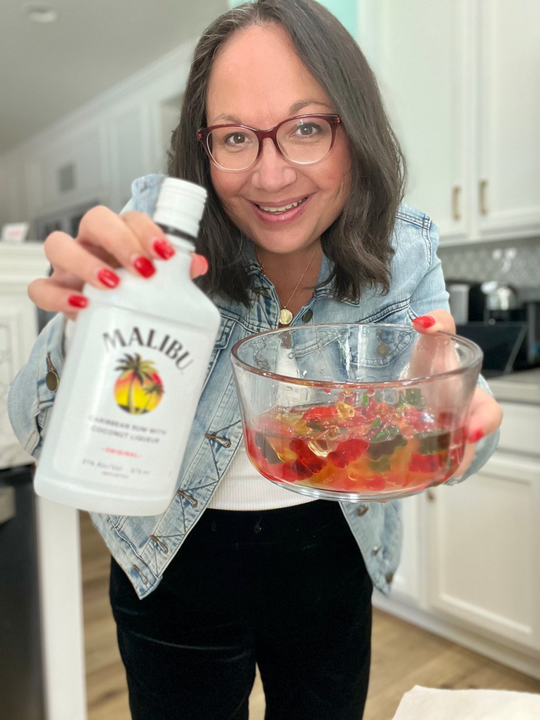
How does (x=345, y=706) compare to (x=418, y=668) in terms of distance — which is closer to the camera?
(x=345, y=706)

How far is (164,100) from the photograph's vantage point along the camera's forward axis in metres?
3.61

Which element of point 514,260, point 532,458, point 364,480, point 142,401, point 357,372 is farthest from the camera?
point 514,260

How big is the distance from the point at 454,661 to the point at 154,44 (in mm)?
3373

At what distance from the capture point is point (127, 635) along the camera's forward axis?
768 millimetres

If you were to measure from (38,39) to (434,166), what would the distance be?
8.18ft

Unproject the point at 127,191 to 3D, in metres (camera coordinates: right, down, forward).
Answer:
(-0.94, -1.12, 4.00)

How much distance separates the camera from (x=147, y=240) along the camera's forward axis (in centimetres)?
40

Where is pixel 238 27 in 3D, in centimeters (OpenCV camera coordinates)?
(-3, -35, 64)

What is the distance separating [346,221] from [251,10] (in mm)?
248

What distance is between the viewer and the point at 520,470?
1587mm

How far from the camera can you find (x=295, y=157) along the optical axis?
0.62 meters

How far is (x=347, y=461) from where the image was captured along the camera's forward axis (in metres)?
0.48

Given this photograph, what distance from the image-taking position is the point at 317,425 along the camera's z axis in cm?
50

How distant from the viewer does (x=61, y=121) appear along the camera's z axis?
4.66 meters

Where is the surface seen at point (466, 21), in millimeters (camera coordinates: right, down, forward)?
(605, -1041, 1855)

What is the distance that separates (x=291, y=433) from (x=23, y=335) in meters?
0.71

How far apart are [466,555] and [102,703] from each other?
1084 millimetres

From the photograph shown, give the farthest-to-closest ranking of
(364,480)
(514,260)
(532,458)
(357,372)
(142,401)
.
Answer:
(514,260)
(532,458)
(357,372)
(364,480)
(142,401)

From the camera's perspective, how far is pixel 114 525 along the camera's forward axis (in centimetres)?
77

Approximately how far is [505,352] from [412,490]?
139 centimetres
